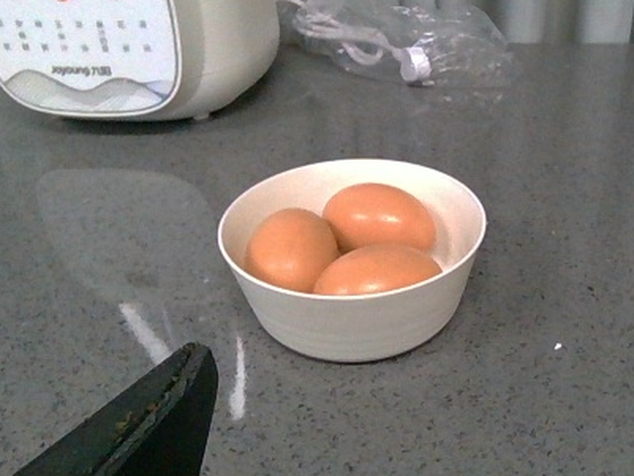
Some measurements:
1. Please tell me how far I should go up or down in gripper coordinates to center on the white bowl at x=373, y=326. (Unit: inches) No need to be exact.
The gripper's vertical error to the white bowl at x=373, y=326, expressed in its own frame, is 4 inches down.
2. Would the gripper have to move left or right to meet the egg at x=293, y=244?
The lateral correction needed for the egg at x=293, y=244 is to the left.
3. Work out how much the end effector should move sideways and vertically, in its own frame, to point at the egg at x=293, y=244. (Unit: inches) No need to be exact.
The alignment correction needed for the egg at x=293, y=244 in the end effector's frame is 2 inches left and 3 inches down.
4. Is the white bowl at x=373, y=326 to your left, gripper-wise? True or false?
True
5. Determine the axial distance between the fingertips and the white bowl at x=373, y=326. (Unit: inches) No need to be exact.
For the fingertips to be even with the white bowl at x=373, y=326, the arm must advance 5 inches.
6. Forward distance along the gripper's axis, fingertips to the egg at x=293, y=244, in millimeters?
Moving straight along its axis, the tool tip reaches the level of the egg at x=293, y=244 after 156 millimeters.
